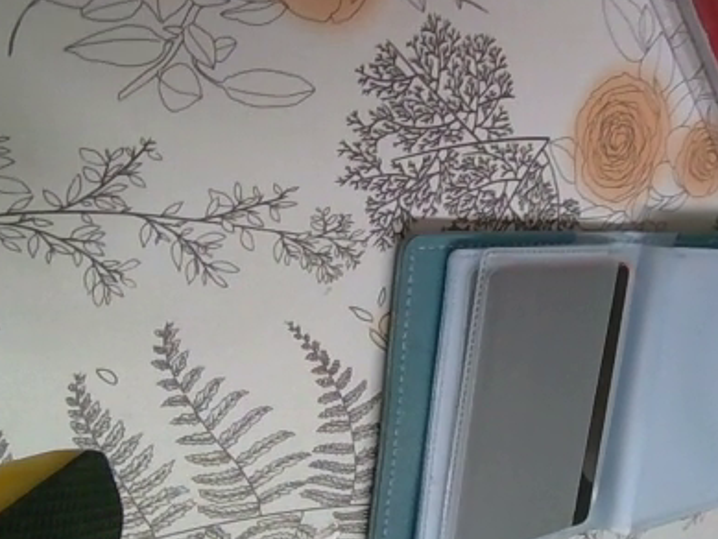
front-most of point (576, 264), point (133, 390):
point (133, 390)
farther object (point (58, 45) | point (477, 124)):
point (477, 124)
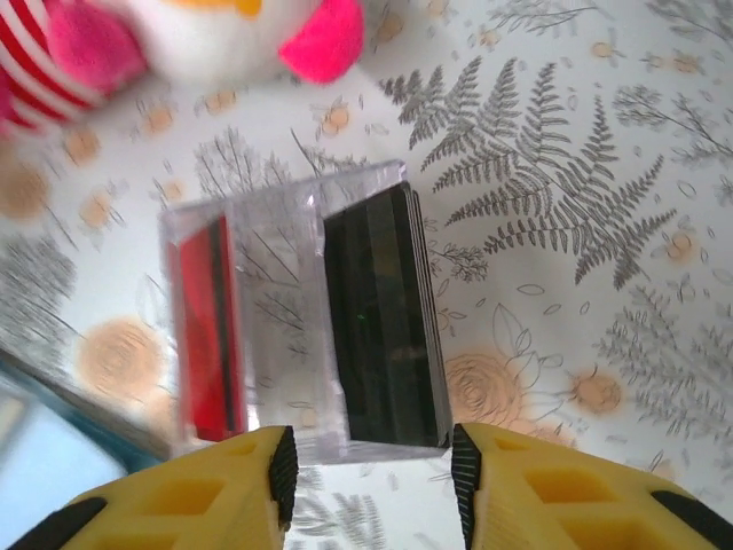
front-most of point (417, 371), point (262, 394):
point (417, 371)
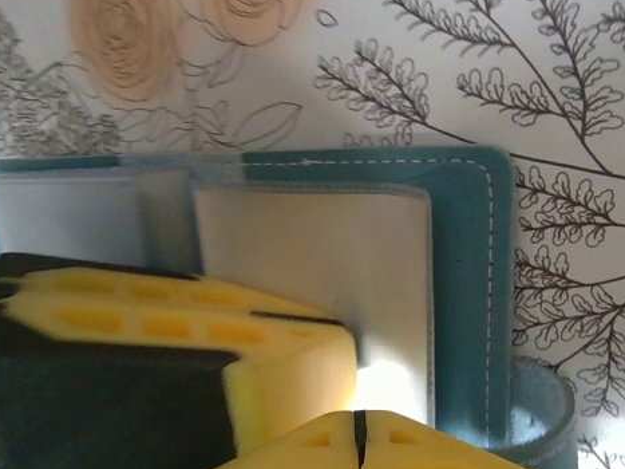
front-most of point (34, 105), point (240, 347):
point (240, 347)
